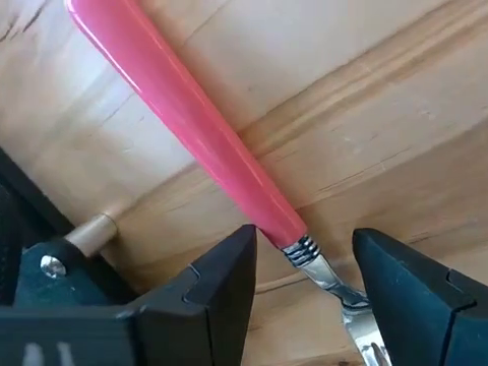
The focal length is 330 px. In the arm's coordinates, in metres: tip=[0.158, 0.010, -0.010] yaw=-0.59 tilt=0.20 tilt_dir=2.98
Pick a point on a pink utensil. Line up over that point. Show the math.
Pink utensil: pixel (191, 121)
Going straight down, the gripper lands at: (315, 243)
Gap right in the picture ≈ -0.034 m
Gap up in the picture ≈ 0.041 m
Picture right, in the arm's axes = (cos(yaw), sin(yaw)) = (cos(-0.59), sin(-0.59)) = (0.831, -0.556)
Picture up, in the arm's axes = (-sin(yaw), cos(yaw)) = (0.556, 0.831)
Move = gap right * picture right + gap up * picture up = -0.034 * (0.831, -0.556) + 0.041 * (0.556, 0.831) = (-0.005, 0.053) m
New position = tip + move = (0.158, 0.010) + (-0.005, 0.053) = (0.153, 0.063) m
Length of the move = sqrt((-0.005)^2 + 0.053^2) = 0.053 m
Lined up to begin with (within 0.02 m)? 0.053 >= 0.02, so no
